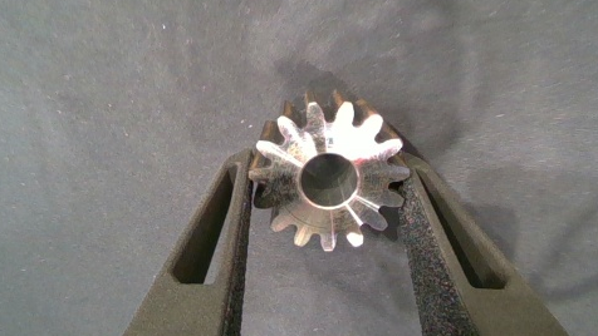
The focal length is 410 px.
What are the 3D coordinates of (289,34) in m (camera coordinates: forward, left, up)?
(0.138, 0.003, 0.045)

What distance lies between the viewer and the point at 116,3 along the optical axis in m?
0.140

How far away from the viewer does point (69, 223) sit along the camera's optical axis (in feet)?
0.529

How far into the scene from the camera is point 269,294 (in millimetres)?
163

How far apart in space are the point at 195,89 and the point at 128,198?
51 mm

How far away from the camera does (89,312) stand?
17.1 cm

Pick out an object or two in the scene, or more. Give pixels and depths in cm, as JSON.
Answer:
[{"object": "silver planetary gear", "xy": [329, 182], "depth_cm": 11.9}]

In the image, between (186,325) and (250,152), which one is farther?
(250,152)

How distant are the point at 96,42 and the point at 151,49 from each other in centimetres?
2.1

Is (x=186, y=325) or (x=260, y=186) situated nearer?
(x=186, y=325)

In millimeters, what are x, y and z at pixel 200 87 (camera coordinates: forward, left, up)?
(145, 35, 29)

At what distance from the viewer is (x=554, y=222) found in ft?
0.483

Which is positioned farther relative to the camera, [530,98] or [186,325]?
[530,98]

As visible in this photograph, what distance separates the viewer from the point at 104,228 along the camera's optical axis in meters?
0.160

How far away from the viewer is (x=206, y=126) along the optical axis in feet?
0.484

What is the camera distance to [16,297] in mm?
172

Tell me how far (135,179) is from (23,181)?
0.047 meters

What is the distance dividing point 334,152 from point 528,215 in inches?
3.31
